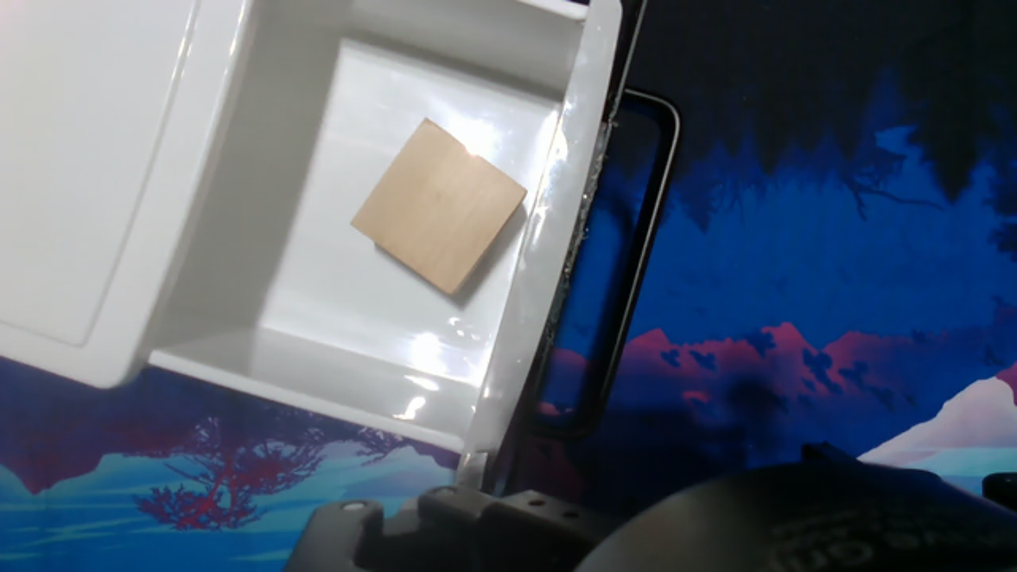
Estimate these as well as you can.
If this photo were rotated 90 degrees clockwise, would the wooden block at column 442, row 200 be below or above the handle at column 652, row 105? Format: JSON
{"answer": "above"}

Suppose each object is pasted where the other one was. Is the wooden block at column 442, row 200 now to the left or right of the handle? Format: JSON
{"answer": "right"}

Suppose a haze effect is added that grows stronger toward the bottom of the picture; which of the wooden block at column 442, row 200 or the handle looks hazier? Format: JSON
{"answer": "the wooden block"}

